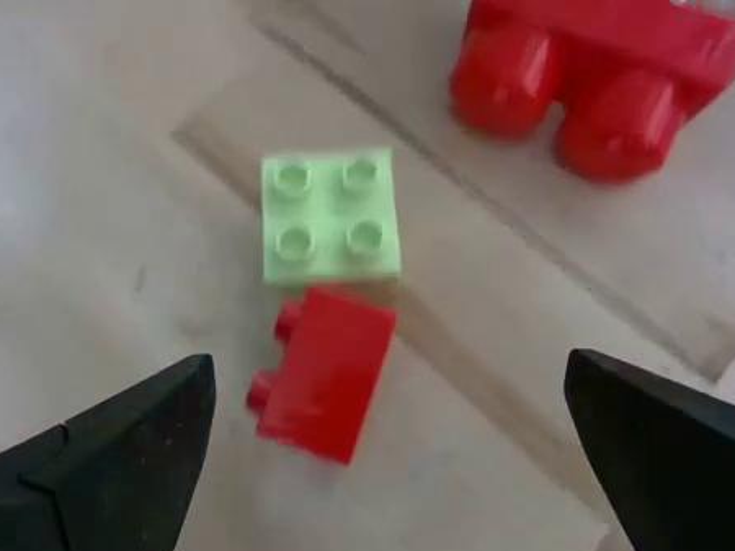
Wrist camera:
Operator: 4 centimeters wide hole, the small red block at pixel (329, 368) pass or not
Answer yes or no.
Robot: Yes.
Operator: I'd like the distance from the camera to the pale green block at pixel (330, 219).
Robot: That's 12.4 centimeters.
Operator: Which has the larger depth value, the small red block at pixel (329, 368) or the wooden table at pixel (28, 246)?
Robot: The wooden table lies farther out.
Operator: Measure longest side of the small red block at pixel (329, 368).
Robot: About 3.1 centimeters.
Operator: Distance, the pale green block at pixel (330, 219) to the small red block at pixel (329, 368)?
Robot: Approximately 3.7 centimeters.
